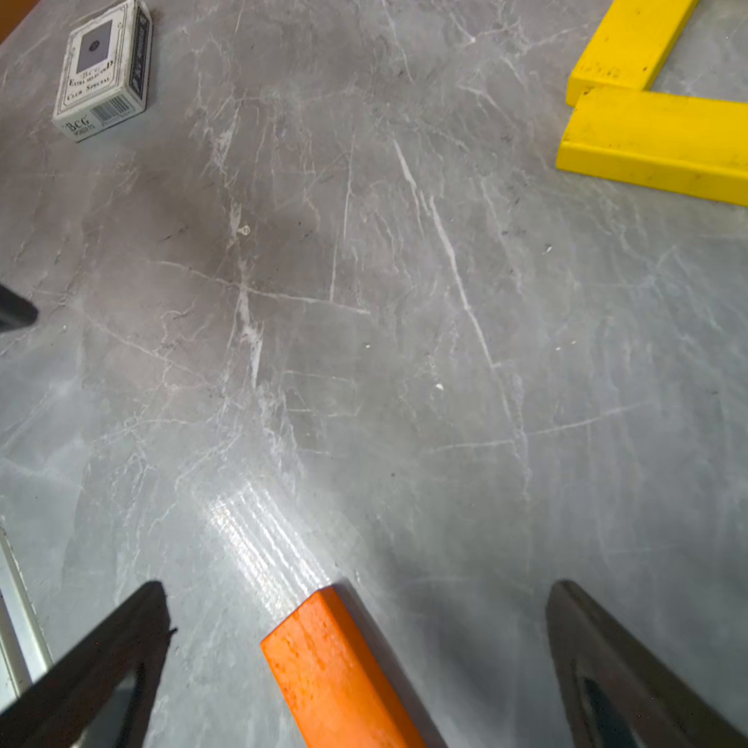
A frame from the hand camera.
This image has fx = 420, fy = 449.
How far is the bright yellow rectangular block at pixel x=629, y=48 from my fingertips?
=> About 22.1 cm.
